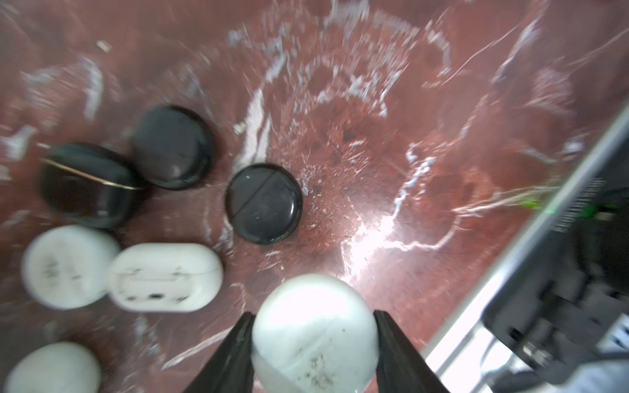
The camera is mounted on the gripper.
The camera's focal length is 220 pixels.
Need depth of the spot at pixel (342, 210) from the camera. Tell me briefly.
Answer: Around 155 mm.
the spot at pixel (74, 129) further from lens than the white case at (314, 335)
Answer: Yep.
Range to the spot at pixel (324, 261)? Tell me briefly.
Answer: Around 158 mm.
